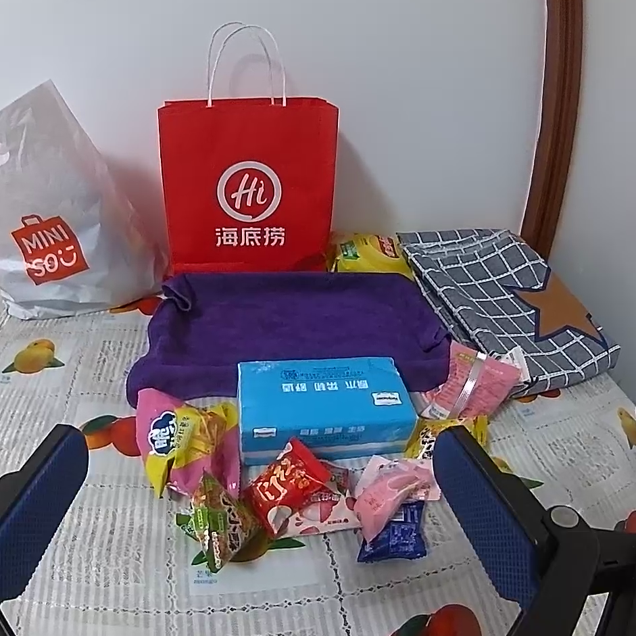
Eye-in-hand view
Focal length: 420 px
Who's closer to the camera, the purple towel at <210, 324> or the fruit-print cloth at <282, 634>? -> the fruit-print cloth
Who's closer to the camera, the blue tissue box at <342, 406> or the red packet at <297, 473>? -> the red packet
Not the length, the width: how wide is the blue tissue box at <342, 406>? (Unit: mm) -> approx. 92 mm
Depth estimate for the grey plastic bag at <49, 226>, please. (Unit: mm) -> approx. 471 mm
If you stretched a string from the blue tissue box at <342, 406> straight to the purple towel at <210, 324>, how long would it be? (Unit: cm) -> approx. 24.3 cm
